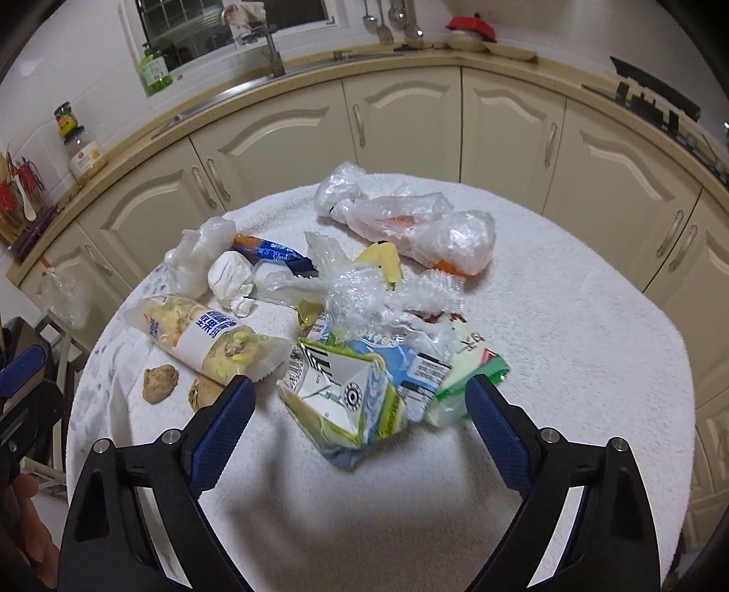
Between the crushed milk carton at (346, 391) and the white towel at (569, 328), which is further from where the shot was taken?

The white towel

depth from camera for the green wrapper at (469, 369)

13.1cm

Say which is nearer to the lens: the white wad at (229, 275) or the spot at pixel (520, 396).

The spot at pixel (520, 396)

